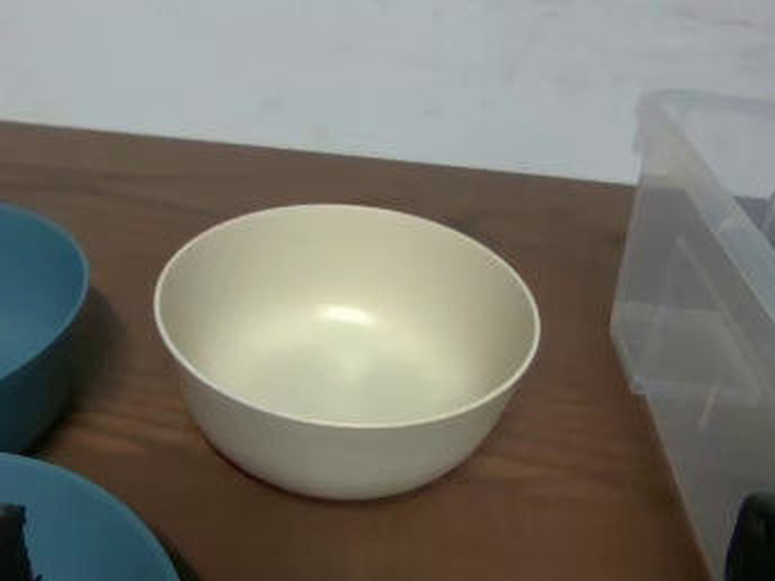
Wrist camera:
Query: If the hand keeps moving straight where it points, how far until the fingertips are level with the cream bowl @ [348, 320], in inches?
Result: ~11 inches
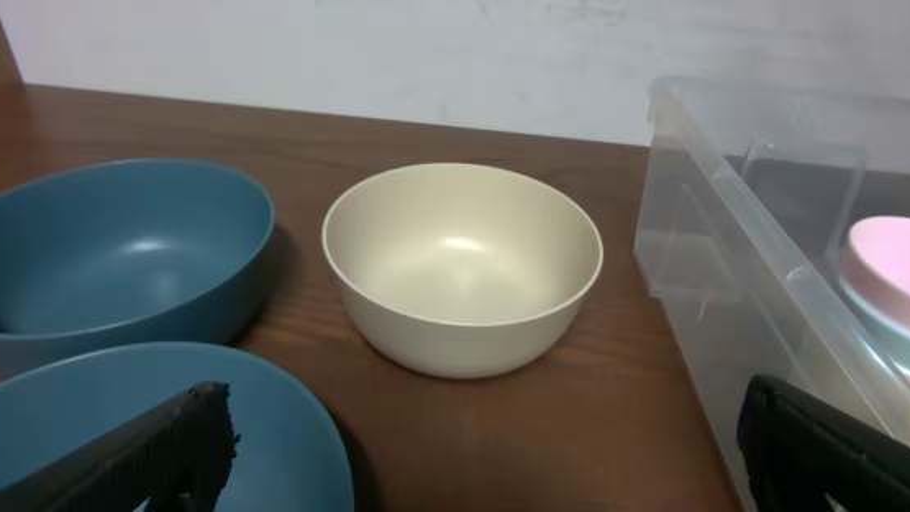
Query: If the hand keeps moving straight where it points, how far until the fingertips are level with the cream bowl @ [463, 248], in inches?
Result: ~11 inches
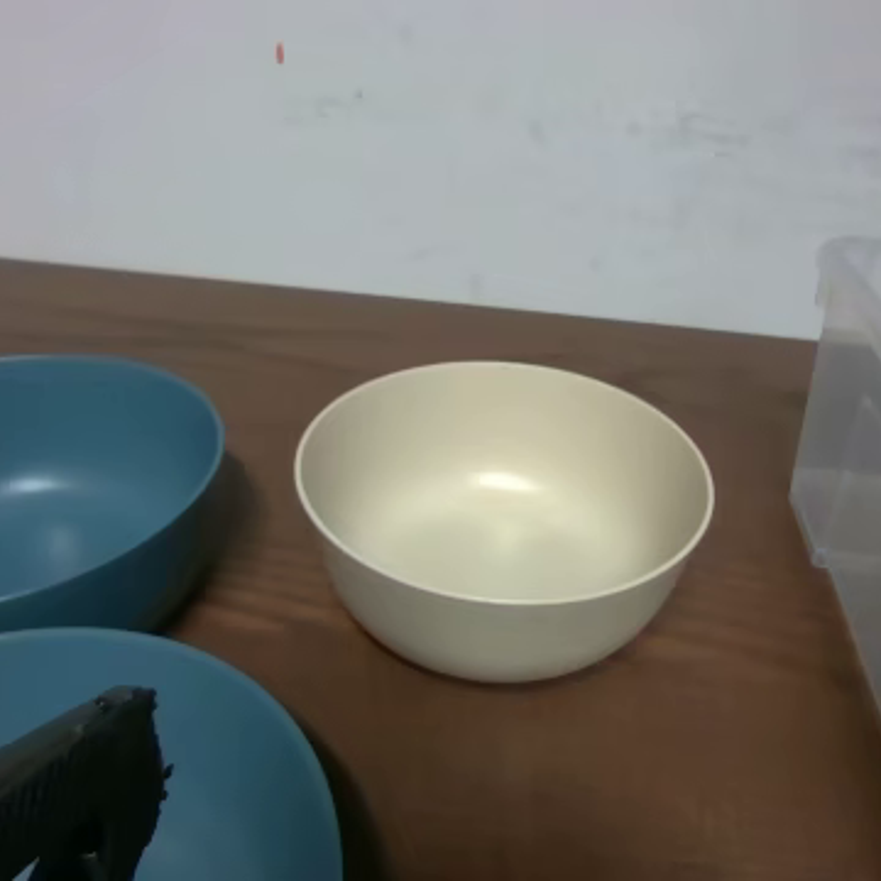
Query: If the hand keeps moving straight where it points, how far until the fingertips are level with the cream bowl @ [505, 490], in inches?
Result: ~11 inches
